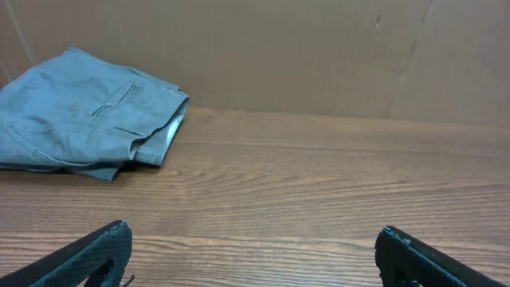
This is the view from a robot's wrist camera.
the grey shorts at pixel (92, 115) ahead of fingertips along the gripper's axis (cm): 30.4
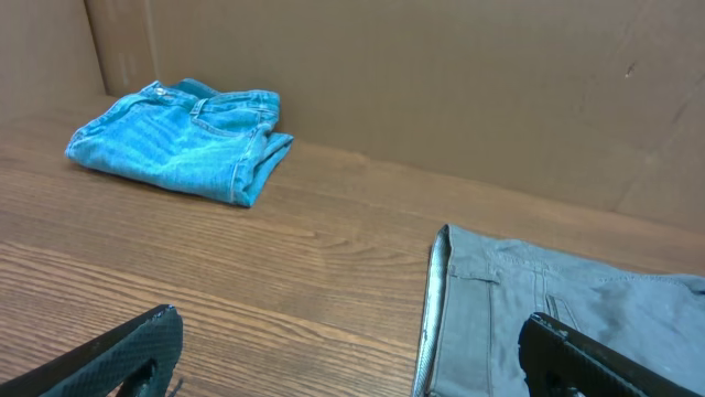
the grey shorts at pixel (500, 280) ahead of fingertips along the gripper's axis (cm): 21.9
